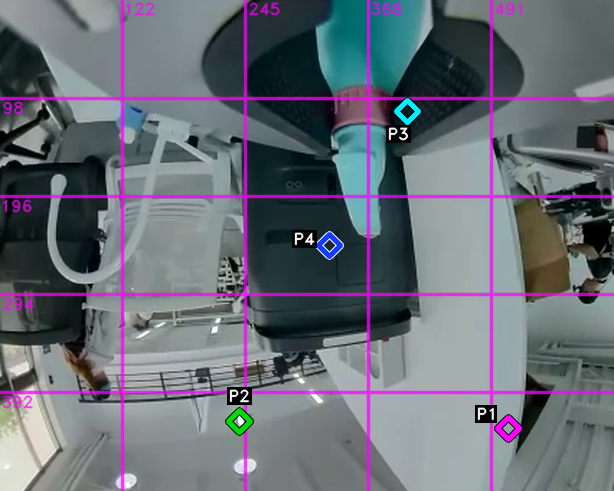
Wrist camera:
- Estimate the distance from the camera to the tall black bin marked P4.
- 642 mm
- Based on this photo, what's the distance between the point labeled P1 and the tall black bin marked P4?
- 810 mm
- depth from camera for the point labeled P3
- 80 mm
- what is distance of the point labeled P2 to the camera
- 4618 mm
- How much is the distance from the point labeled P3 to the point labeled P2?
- 6642 mm
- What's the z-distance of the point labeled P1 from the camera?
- 338 mm
